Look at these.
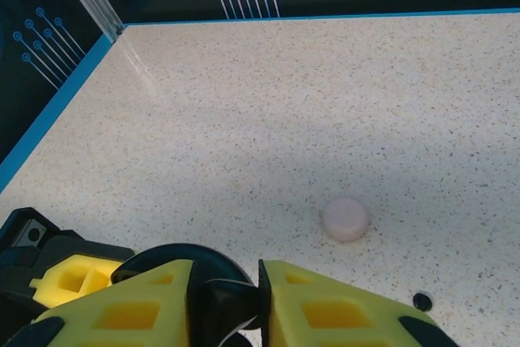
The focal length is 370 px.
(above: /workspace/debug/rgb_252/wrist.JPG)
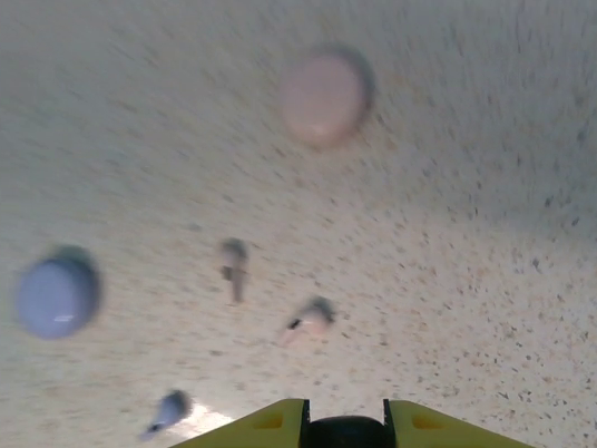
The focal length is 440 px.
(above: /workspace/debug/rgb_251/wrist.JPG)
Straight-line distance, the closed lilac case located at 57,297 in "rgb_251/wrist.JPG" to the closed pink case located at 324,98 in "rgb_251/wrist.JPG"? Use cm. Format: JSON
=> {"value_cm": 19.4}
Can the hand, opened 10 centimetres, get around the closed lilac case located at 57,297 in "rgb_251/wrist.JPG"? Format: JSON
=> {"value": true}
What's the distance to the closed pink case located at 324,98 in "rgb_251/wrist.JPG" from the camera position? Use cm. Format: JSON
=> {"value_cm": 22.6}
